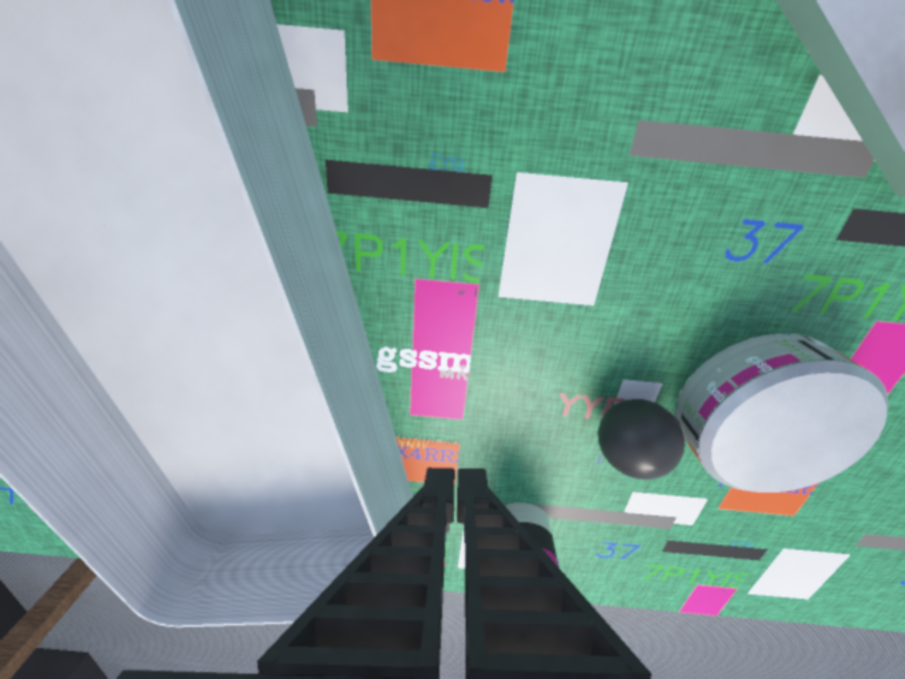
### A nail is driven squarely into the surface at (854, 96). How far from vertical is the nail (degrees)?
Roughly 90°

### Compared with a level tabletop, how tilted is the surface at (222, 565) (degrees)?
Roughly 90°

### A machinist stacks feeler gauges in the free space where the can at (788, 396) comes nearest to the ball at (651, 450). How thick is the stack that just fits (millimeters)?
Roughly 5 millimeters

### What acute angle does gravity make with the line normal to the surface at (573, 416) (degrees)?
Roughly 0°

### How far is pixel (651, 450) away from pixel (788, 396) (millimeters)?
Roughly 65 millimeters

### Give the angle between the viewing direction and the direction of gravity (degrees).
Roughly 28°

